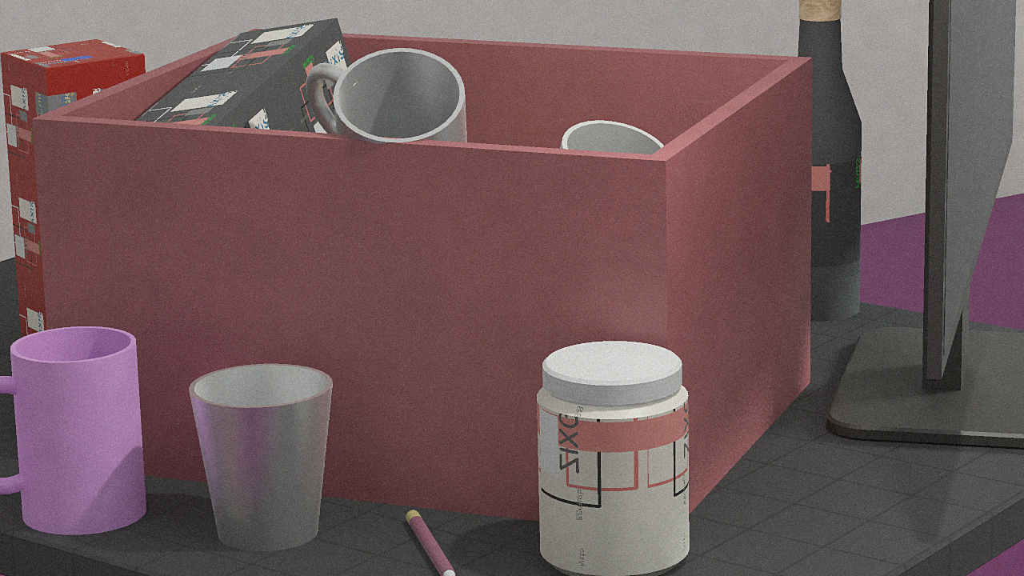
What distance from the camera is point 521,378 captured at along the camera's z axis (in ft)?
5.29

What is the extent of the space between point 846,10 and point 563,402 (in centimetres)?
427.7

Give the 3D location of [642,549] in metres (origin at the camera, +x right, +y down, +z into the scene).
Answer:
(0.071, 0.142, 1.532)

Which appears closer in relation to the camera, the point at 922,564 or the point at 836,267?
the point at 922,564

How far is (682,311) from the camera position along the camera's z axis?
1596 millimetres

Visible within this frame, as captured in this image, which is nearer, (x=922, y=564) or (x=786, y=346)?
(x=922, y=564)

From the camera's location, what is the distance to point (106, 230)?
1.69 meters

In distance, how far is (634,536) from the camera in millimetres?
1528

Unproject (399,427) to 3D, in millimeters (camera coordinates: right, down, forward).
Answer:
(-66, 82, 1652)

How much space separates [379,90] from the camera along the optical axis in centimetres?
167.3

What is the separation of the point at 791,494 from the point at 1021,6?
444.7 cm

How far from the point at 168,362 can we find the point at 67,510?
12.1 cm

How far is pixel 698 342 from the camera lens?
162.9 centimetres

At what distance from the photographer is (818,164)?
1979 mm

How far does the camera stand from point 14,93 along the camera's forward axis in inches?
74.10

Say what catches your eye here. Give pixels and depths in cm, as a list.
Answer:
- jar (613,460): 151.5 cm

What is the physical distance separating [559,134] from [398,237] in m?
0.29
